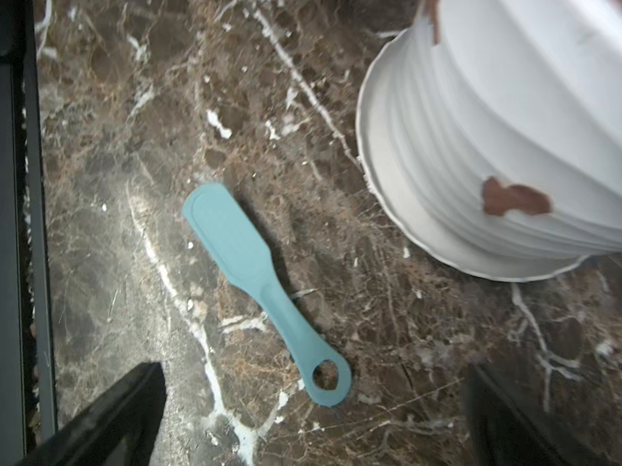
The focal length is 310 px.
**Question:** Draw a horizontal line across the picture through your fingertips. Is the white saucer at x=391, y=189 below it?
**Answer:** No.

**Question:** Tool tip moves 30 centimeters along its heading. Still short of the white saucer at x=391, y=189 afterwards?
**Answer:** No

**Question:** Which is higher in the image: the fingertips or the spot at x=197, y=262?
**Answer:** The spot at x=197, y=262 is higher in the image.

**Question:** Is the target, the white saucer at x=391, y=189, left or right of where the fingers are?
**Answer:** Hmm, right.

